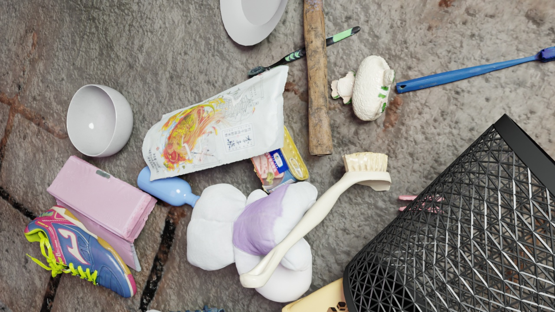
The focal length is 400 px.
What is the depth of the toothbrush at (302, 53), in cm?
59.9
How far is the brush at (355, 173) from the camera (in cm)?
47.6
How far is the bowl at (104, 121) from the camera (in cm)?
74.8
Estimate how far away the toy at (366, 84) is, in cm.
53.9
